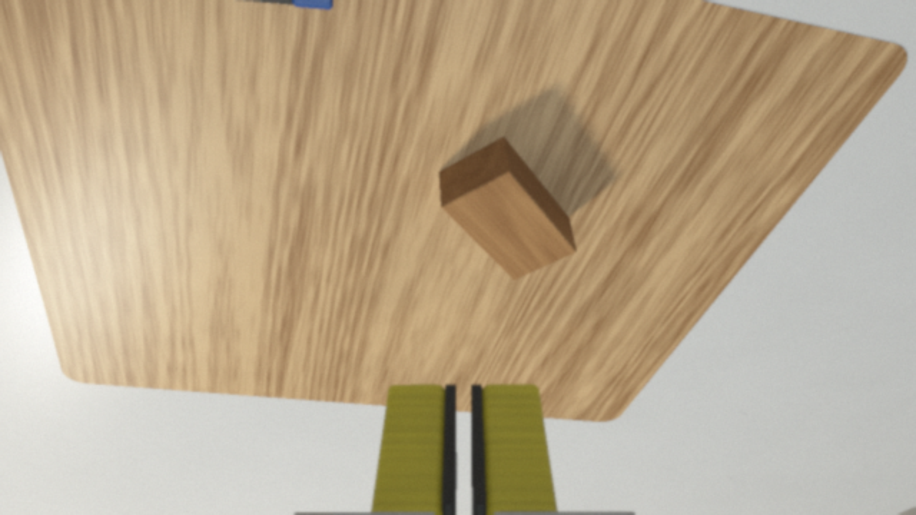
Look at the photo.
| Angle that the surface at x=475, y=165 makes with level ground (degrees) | 90 |
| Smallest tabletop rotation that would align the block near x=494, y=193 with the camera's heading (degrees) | 31 |
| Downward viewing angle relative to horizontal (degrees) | 41 |
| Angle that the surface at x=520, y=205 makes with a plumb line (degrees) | 90 |
